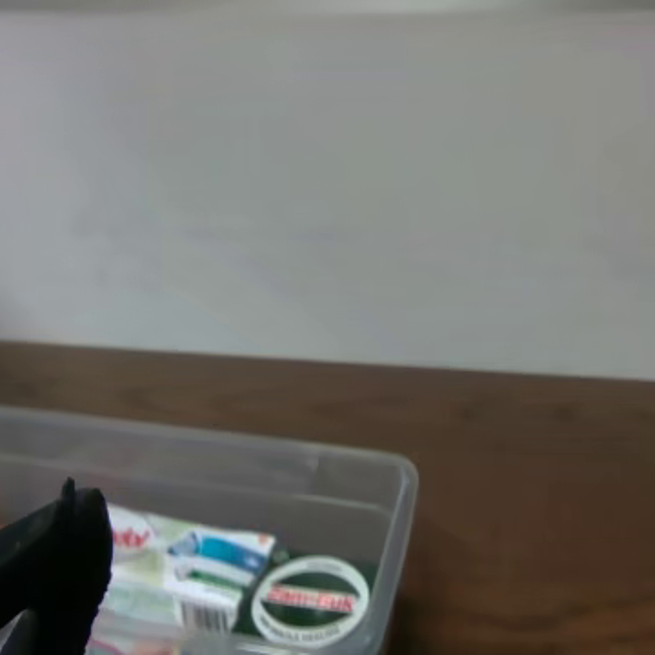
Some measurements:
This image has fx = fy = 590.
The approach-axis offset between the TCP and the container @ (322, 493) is 195 mm.
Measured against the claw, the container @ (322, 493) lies left.
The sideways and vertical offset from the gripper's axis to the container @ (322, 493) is 46 mm to the left and 157 mm down.
